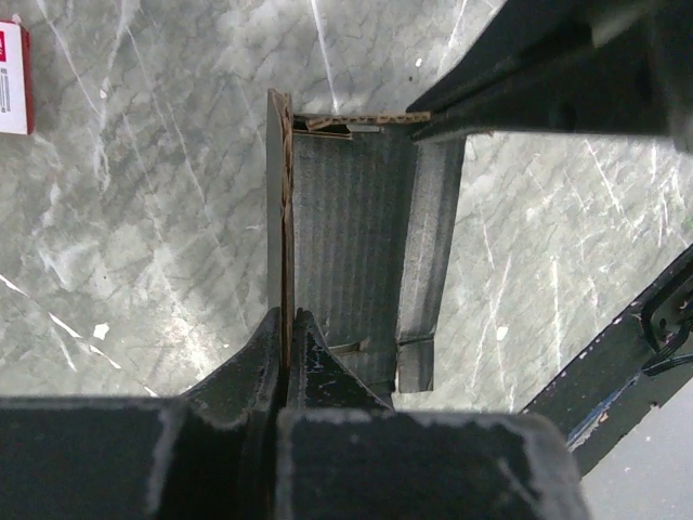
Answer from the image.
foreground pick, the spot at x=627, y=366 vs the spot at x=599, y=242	The spot at x=599, y=242.
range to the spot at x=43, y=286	0.195 metres.
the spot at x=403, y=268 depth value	0.254 metres.
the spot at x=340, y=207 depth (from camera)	0.226 metres.
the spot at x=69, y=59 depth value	0.176 metres.
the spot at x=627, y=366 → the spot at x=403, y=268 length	0.251 metres.
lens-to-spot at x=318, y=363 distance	0.097 metres.
